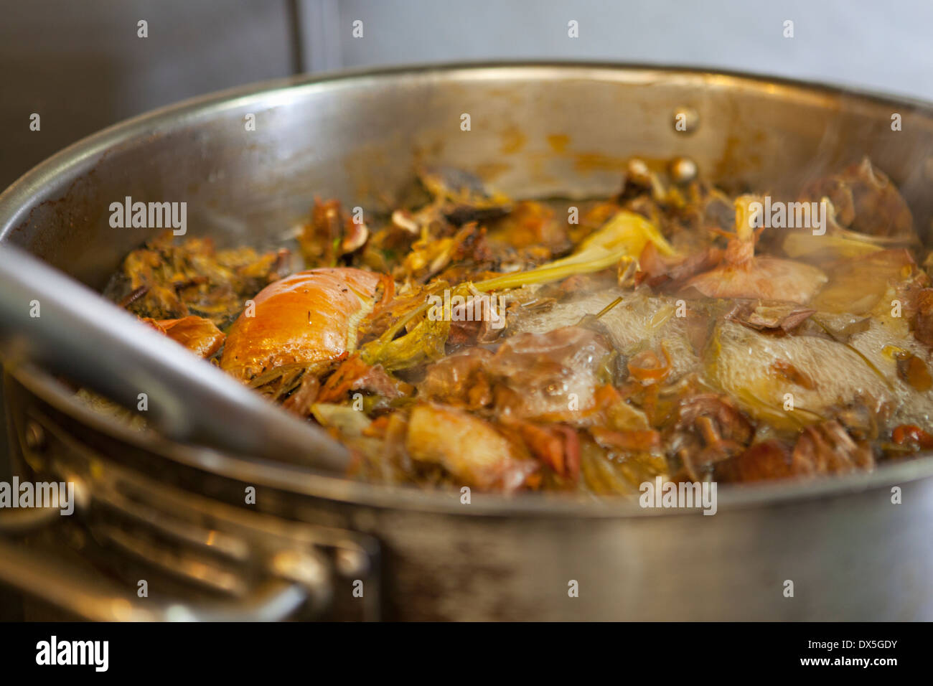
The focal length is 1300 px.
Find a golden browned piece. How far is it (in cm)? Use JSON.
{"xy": [301, 322], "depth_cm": 57.7}
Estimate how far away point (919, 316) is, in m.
0.57
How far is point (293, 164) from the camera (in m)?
0.70
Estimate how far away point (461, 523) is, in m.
0.41
